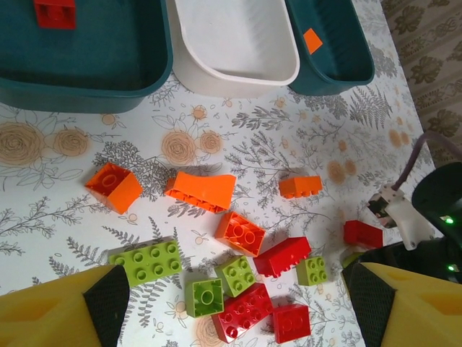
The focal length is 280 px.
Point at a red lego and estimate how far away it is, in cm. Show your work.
Pixel: (286, 254)
Edge pixels: (258, 272), (308, 242)
Size in pixels = √((308 - 258)² + (272 - 242)²) = 58 px
Actual size ≈ 7.0 cm
Depth = focal length × actual size / size in pixels = 280 × 7.0 / 58 = 33.8 cm
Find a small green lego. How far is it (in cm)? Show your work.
Pixel: (234, 272)
Edge pixels: (229, 260), (242, 291)
Size in pixels = √((242 - 229)² + (291 - 260)²) = 34 px
Actual size ≈ 3.4 cm
Depth = focal length × actual size / size in pixels = 280 × 3.4 / 34 = 28.0 cm
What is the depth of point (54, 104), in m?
0.228
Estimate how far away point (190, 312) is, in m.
0.264
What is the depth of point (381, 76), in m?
0.603
